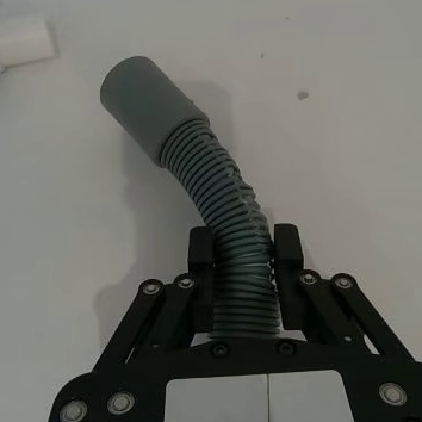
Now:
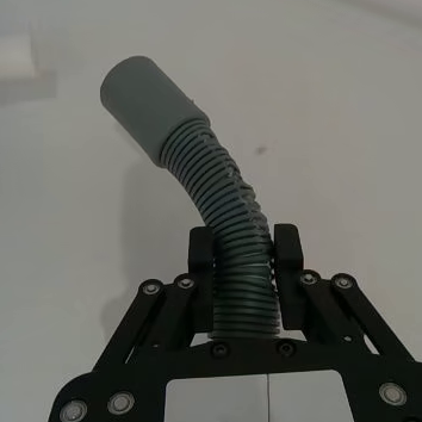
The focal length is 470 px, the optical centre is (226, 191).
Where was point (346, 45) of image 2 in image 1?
[379, 1]
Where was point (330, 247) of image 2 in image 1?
[361, 228]
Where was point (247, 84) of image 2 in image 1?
[268, 44]
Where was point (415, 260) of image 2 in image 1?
out of view
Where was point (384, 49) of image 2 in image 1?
out of view
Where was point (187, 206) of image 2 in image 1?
hidden
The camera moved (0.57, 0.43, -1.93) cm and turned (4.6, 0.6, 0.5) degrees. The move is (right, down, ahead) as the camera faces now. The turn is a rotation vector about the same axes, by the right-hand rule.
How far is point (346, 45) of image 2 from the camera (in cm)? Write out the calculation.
Same point in image 1: (379, 1)
Lens distortion: small
Without the rotation = (379, 1) rotated by (-4.6, -0.6, -0.5) degrees = (368, 43)
Parallax in x = 368 − 346 = 22 px
Pixels from centre = 368 − 226 = 142 px
Depth = (focal length × move right − pixels from centre × move ahead) ÷ parallax = (470 × 0.57 − 142 × (-1.93)) ÷ 22 = (267.9 − (-274.06)) ÷ 22 = 541.96 ÷ 22 = 24.6 cm
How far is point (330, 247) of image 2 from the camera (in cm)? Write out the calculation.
Same point in image 1: (361, 228)
Lens distortion: small
Without the rotation = (361, 228) rotated by (-4.6, -0.6, -0.5) degrees = (357, 265)
Parallax in x = 357 − 330 = 27 px
Pixels from centre = 357 − 226 = 131 px
Depth = (focal length × move right − pixels from centre × move ahead) ÷ parallax = (470 × 0.57 − 131 × (-1.93)) ÷ 27 = (267.9 − (-252.83)) ÷ 27 = 520.73 ÷ 27 = 19.3 cm
